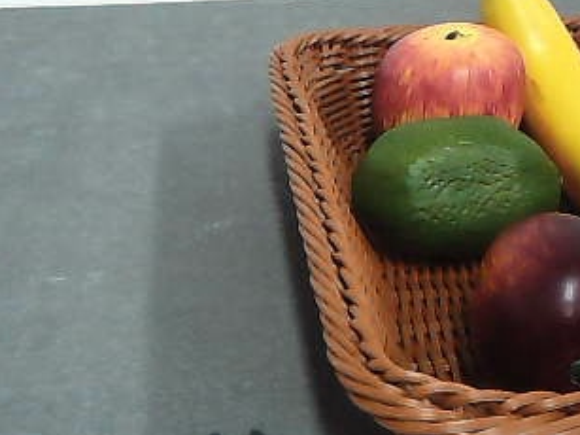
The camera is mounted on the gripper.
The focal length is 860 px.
- distance from camera to pixel (554,367): 0.263 metres
- the dark green fruit located at (458,184) depth from viewpoint: 0.332 metres
- the red apple located at (450,74) depth (from camera): 0.377 metres
- the wicker basket located at (528,424) range from camera: 0.210 metres
